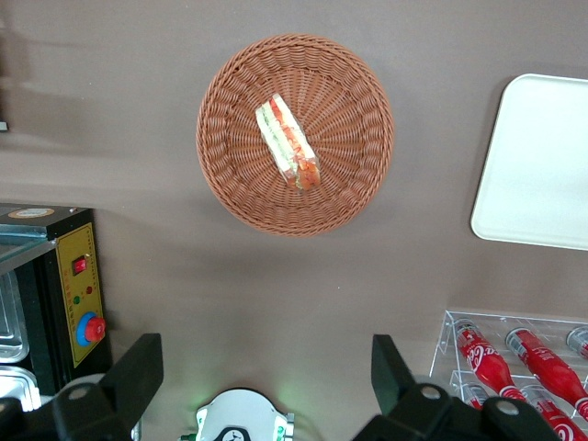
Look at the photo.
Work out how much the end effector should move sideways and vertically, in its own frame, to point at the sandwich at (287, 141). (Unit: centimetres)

Right: 0.2 cm / up: 11.0 cm

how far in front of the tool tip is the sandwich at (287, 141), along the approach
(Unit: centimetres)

33.7 cm

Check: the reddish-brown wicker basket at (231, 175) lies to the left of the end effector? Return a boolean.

True

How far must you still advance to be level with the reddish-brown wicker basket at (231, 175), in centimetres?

43.0 cm

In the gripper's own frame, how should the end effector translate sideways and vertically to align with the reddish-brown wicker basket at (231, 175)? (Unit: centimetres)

Left: 9.1 cm / up: 6.2 cm

